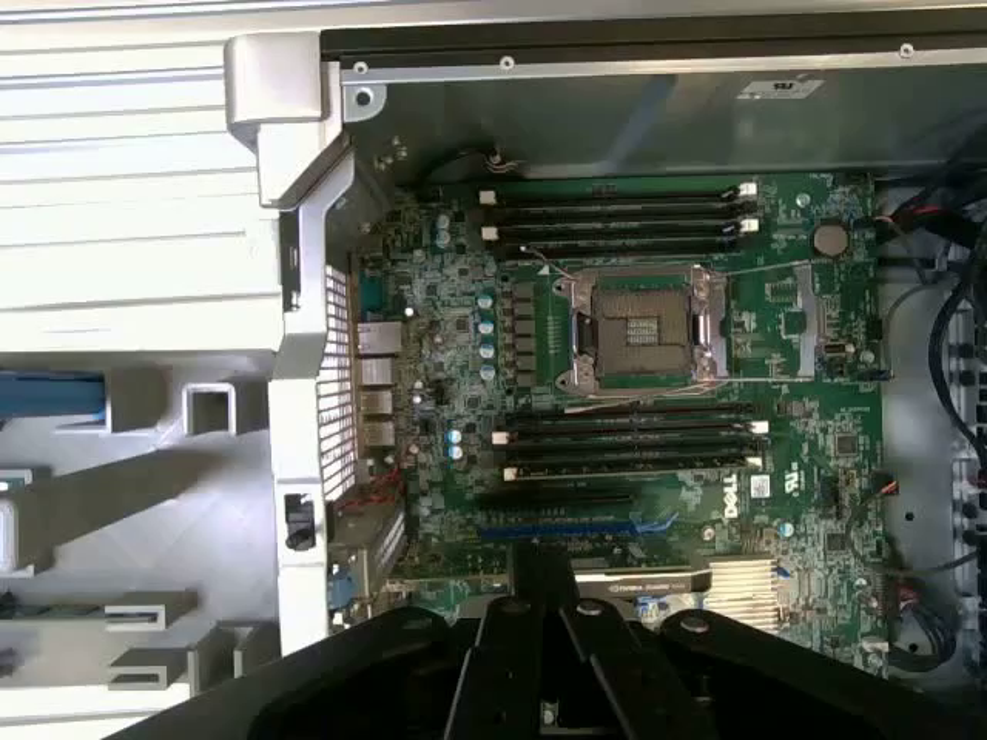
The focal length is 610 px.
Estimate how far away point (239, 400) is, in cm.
33.8
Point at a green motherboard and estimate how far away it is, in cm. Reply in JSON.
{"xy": [639, 363], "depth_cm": 35.7}
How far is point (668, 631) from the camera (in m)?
0.101
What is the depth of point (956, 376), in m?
0.359
